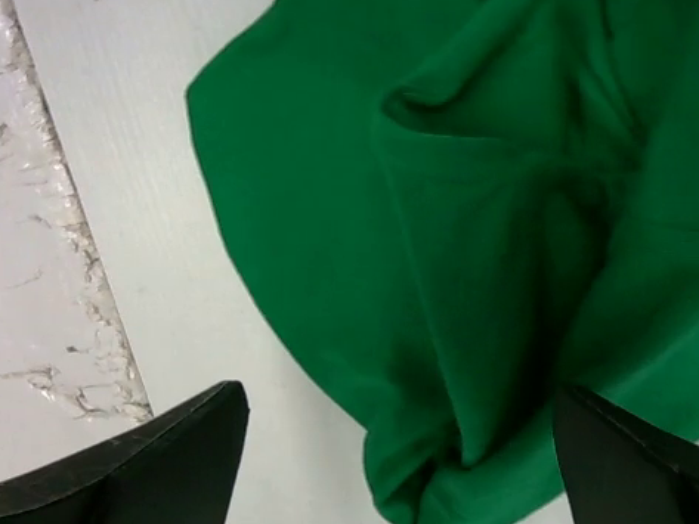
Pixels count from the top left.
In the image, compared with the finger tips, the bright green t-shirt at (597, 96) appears higher.
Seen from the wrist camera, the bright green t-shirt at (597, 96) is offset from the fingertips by 5.5 cm to the right.
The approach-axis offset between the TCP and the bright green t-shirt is 6.8 cm.
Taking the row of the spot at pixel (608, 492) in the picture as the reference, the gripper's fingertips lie above it.
